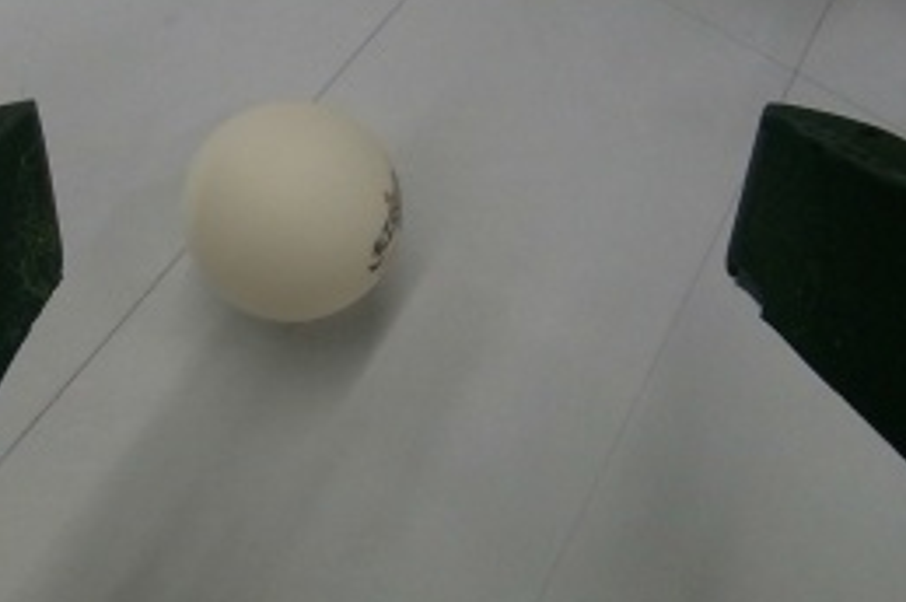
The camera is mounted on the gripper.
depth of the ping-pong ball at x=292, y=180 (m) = 0.12
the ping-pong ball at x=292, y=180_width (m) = 0.04
